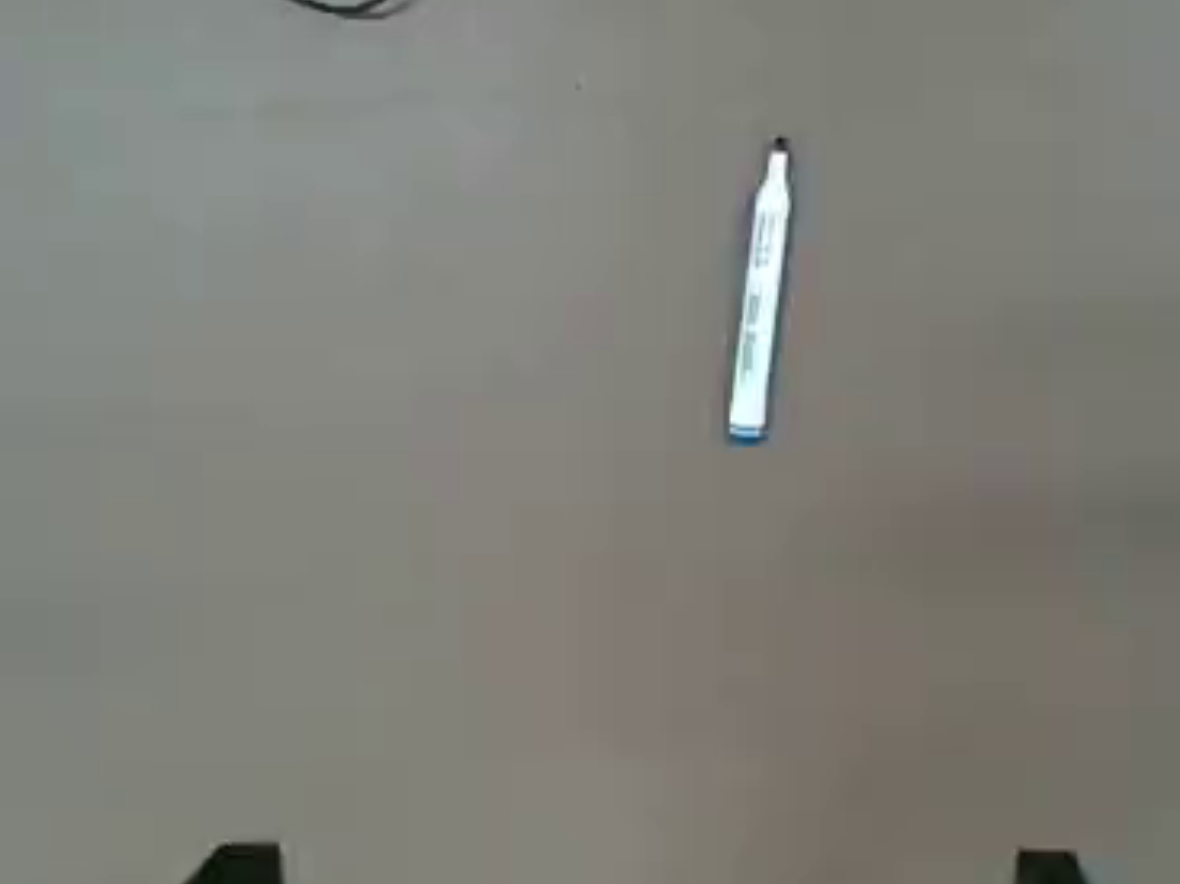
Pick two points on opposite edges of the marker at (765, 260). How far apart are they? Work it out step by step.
True size ≈ 13.7 cm
Endpoints: (745, 442), (779, 139)
Size in pixels = √((779 - 745)² + (442 - 139)²) = 305 px
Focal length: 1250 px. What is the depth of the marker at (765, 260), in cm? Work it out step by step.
Depth = focal length × true size / size in pixels = 1250 × 13.7 / 305 = 56.1 cm
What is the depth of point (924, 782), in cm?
61.5
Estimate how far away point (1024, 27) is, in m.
0.55
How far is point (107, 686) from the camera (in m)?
0.61
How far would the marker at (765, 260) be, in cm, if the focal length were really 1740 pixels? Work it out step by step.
Depth = focal length × true size / size in pixels = 1740 × 13.7 / 305 = 78.2 cm
